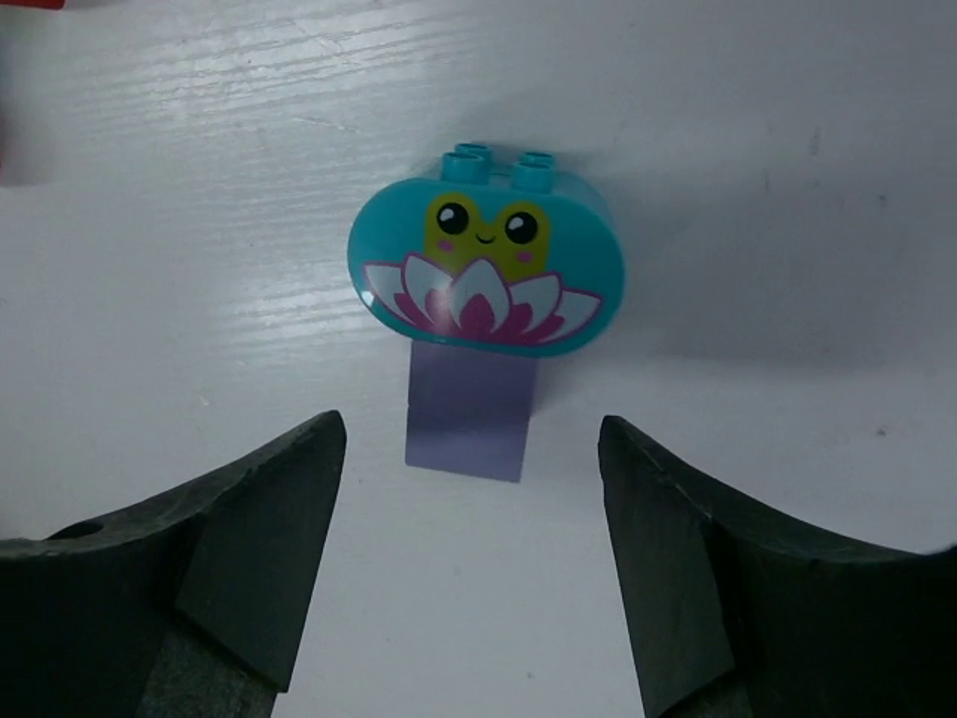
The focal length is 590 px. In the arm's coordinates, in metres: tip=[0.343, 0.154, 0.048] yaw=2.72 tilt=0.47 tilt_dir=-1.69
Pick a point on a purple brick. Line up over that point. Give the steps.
Purple brick: pixel (470, 427)
Where the gripper would land: (469, 425)
Gap right in the picture: about 0.000 m
Gap up in the picture: about 0.000 m
Picture right, in the arm's axes = (cos(yaw), sin(yaw)) = (cos(2.72), sin(2.72)) = (-0.912, 0.409)
Picture up, in the arm's axes = (-sin(yaw), cos(yaw)) = (-0.409, -0.912)
Move = gap right * picture right + gap up * picture up = 0.000 * (-0.912, 0.409) + 0.000 * (-0.409, -0.912) = (0.000, 0.000) m
Target = tip + move = (0.343, 0.154) + (0.000, 0.000) = (0.343, 0.154) m
Length of the move = sqrt(0.000^2 + 0.000^2) = 0.000 m
Lined up before the move (within 0.02 m)? 0.000 < 0.02, so yes
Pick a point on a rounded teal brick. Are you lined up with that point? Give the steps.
Rounded teal brick: pixel (476, 255)
Where the gripper would land: (469, 425)
Gap right in the picture: about 0.003 m
Gap up in the picture: about 0.045 m
Picture right, in the arm's axes = (cos(yaw), sin(yaw)) = (cos(2.72), sin(2.72)) = (-0.912, 0.409)
Picture up, in the arm's axes = (-sin(yaw), cos(yaw)) = (-0.409, -0.912)
Move = gap right * picture right + gap up * picture up = 0.003 * (-0.912, 0.409) + 0.045 * (-0.409, -0.912) = (-0.021, -0.040) m
Target = tip + move = (0.343, 0.154) + (-0.021, -0.040) = (0.322, 0.114) m
Length of the move = sqrt((-0.021)^2 + (-0.040)^2) = 0.045 m
Lined up (within 0.02 m)? 0.045 >= 0.02, so no
